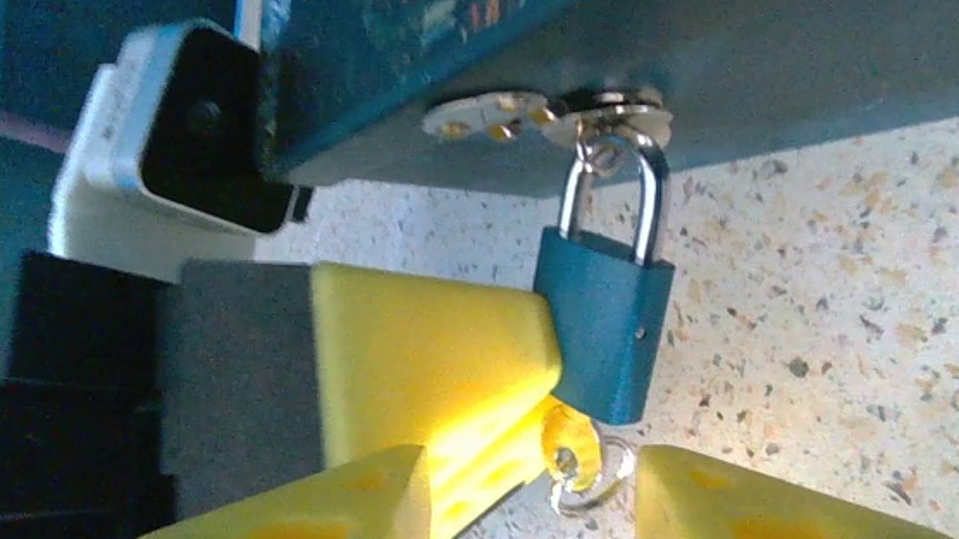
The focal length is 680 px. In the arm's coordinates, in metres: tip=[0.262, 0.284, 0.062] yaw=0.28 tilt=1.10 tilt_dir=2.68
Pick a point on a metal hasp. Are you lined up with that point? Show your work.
Metal hasp: at (555, 119)
Where the gripper would land if it went straight down: (773, 447)
Gap right in the picture ≈ 0.009 m (measured parallel to the ground, though from here the point appears left of the landing spot)
Gap up in the picture ≈ 0.048 m
Picture right, in the arm's axes = (cos(yaw), sin(yaw)) = (cos(0.28), sin(0.28)) = (0.961, 0.276)
Picture up, in the arm's axes = (-sin(yaw), cos(yaw)) = (-0.276, 0.961)
Move = gap right × picture right + gap up × picture up = 0.009 × (0.961, 0.276) + 0.048 × (-0.276, 0.961) = (-0.005, 0.049) m
Target = tip + move = (0.262, 0.284) + (-0.005, 0.049) = (0.257, 0.333) m
Length of the move = √((-0.005)² + 0.049²) = 0.049 m
Lined up (within 0.02 m)? 0.049 ≥ 0.02, so no
